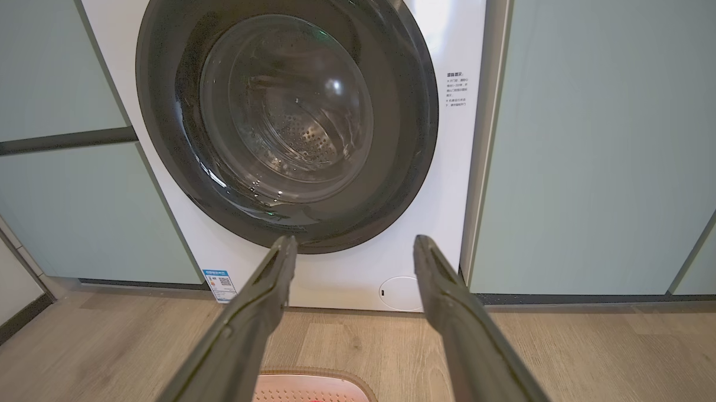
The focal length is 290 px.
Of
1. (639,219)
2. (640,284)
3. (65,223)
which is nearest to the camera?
(639,219)

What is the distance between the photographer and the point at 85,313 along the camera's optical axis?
80.6 cm

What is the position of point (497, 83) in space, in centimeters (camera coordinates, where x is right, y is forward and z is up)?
(20.8, 43.5, 17.6)

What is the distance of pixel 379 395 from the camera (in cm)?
55.4

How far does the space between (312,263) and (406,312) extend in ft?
0.881

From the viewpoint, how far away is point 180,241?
0.665 meters

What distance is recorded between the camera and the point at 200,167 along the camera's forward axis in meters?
0.521

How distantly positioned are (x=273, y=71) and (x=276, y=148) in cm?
13.6

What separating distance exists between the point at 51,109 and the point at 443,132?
0.735m

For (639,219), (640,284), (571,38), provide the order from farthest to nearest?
(640,284), (639,219), (571,38)

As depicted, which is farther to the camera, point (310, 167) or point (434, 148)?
point (310, 167)

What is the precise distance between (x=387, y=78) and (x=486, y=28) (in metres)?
0.154

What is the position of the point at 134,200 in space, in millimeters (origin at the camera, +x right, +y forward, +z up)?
(-493, 617, 0)

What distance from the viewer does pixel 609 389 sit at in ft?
1.725

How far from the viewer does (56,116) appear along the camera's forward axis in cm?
52.6

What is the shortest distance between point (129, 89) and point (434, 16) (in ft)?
1.669

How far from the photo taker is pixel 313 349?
0.646 m

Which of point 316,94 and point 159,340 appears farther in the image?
point 159,340

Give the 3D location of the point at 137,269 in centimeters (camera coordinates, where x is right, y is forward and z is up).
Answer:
(-58.3, 74.5, -18.1)

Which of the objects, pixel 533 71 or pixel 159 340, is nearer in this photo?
pixel 533 71

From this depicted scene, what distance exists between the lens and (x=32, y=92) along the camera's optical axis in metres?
0.505

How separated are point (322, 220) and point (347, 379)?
258 mm

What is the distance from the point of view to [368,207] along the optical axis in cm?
50.7
